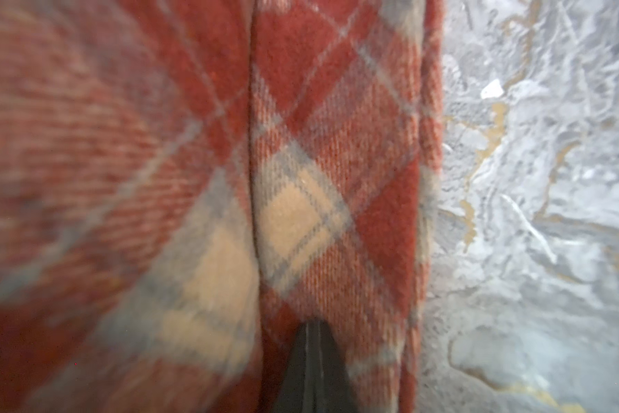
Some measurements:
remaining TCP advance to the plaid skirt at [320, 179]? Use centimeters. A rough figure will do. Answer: 2 centimeters
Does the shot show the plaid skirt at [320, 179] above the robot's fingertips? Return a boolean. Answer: True
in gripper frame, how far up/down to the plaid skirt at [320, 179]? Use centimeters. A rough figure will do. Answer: 6 centimeters up
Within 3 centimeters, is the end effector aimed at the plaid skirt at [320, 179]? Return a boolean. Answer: False
